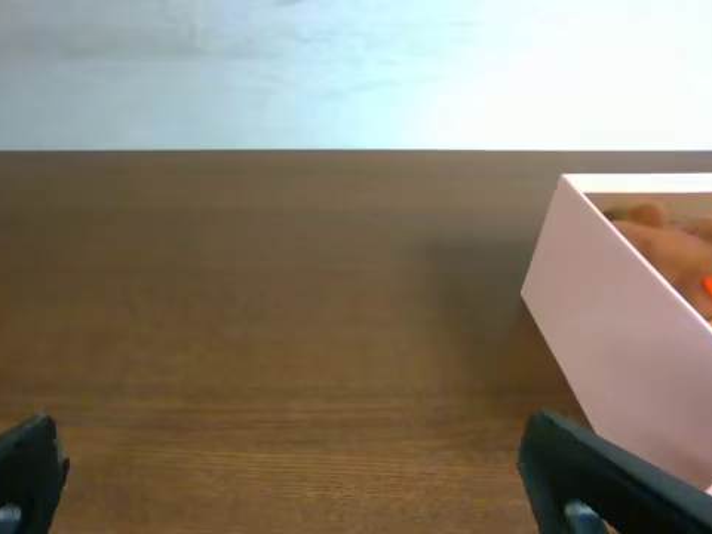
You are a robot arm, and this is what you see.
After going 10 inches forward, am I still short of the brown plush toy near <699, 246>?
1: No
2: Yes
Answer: 1
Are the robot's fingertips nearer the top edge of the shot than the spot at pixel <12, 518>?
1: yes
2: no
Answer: 1
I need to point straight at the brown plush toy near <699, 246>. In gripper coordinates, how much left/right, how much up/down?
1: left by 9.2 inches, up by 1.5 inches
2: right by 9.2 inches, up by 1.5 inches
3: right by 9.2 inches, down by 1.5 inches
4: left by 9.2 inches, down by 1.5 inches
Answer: 3
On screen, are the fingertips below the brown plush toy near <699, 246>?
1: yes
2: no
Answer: 1
